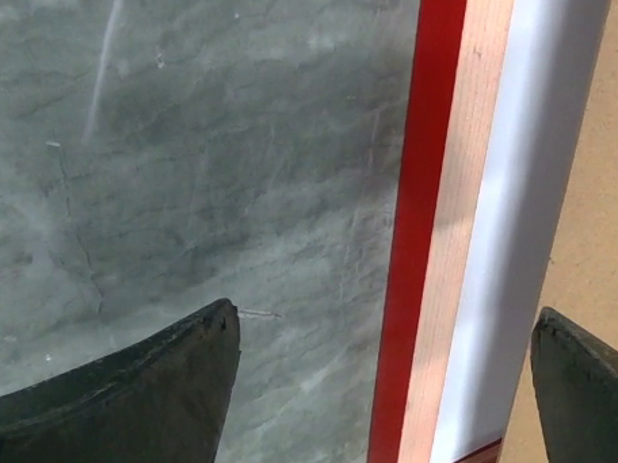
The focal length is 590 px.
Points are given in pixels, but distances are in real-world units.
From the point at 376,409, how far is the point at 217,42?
0.147 meters

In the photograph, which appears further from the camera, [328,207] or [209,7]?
[328,207]

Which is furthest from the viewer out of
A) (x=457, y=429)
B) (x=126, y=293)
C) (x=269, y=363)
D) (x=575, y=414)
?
(x=457, y=429)

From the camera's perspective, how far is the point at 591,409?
0.304 feet

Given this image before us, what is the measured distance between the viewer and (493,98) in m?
0.159

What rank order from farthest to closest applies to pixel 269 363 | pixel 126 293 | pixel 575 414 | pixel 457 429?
1. pixel 457 429
2. pixel 269 363
3. pixel 126 293
4. pixel 575 414

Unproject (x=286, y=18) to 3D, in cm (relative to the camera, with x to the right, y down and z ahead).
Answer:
(-0.5, -5.2, 14.6)

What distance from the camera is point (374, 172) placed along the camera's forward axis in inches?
7.00

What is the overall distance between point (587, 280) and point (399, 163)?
0.223 ft

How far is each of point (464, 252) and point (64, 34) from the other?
12.0 centimetres

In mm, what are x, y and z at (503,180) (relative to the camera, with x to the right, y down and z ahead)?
(70, -18, 202)

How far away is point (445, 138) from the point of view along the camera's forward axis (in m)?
0.159

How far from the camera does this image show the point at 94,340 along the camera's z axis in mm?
163

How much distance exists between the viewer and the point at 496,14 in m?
0.147

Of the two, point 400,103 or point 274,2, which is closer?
point 274,2

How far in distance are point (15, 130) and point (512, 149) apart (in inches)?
5.78

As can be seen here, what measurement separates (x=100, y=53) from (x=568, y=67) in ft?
0.484

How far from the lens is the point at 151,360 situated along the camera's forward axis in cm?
10.6

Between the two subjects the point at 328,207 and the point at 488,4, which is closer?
the point at 488,4

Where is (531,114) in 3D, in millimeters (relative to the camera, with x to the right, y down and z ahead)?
(78, -41, 195)

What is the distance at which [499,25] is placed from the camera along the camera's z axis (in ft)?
0.489

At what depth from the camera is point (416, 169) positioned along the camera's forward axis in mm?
174

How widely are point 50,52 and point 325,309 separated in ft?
0.348
